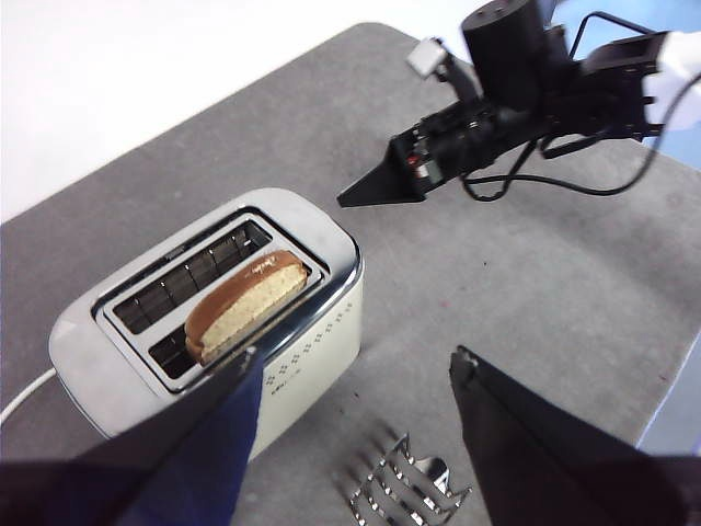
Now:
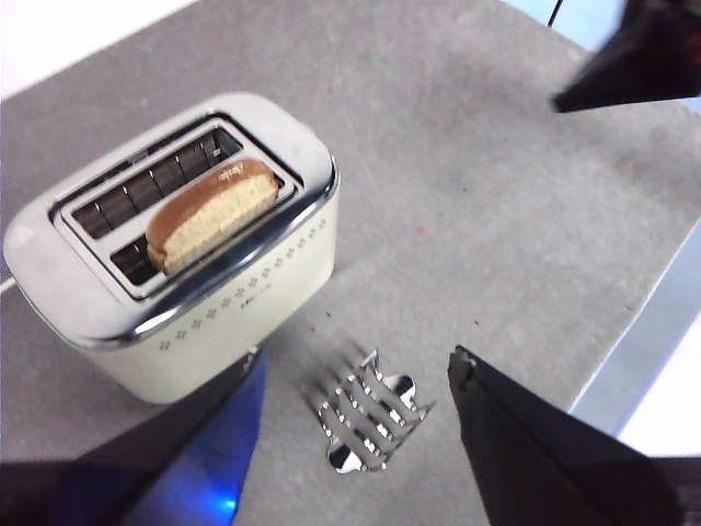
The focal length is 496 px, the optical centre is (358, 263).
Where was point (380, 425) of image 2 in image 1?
[415, 514]
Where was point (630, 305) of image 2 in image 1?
[664, 375]
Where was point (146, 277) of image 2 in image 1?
[183, 370]
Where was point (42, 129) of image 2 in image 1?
[82, 224]
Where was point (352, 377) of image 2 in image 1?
[383, 461]
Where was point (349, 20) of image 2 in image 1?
[366, 109]
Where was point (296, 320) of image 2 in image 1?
[324, 402]
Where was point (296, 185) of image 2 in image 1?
[322, 272]
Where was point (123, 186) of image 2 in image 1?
[160, 281]
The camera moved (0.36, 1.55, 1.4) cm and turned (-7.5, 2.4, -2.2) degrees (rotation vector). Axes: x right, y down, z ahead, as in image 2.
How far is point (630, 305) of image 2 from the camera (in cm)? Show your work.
In image 1: (664, 375)
Lens distortion: small
With the camera's turn undone = (664, 375) rotated by (7.5, -2.4, 2.2) degrees = (627, 317)
Parallax in y = 317 - 305 = 12 px
Pixels from centre = 317 - 263 = 54 px
Depth = (focal length * move down - pixels from centre * move ahead) / parallax = (496 * 1.55 - 54 * 1.4) / 12 = (768.8 - 75.6) / 12 = 693.2 / 12 = 57.8 cm
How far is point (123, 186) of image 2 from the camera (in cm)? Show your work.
In image 1: (160, 281)
Lens distortion: small
With the camera's turn undone = (160, 281) rotated by (7.5, -2.4, 2.2) degrees = (135, 207)
Parallax in y = 207 - 186 = 21 px
Pixels from centre = 207 - 263 = -56 px
Depth = (focal length * move down - pixels from centre * move ahead) / parallax = (496 * 1.55 - (-56) * 1.4) / 21 = (768.8 - (-78.4)) / 21 = 847.2 / 21 = 40.3 cm
